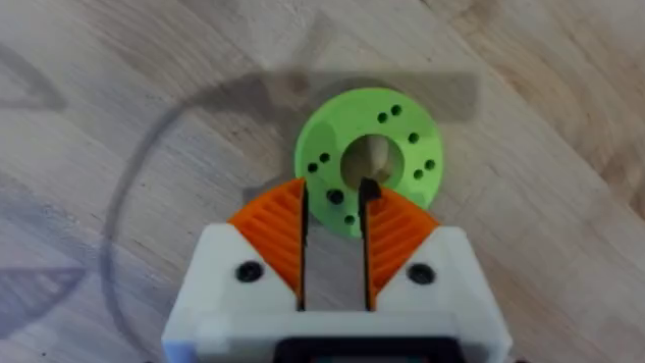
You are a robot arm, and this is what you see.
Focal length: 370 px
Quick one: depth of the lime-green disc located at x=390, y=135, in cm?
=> 21.0
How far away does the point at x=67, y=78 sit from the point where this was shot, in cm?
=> 20.2
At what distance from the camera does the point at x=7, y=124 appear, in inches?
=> 8.0
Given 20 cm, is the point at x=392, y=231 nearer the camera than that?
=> yes
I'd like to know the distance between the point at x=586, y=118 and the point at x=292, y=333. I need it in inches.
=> 9.5
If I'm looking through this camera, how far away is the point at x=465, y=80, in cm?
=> 22.8
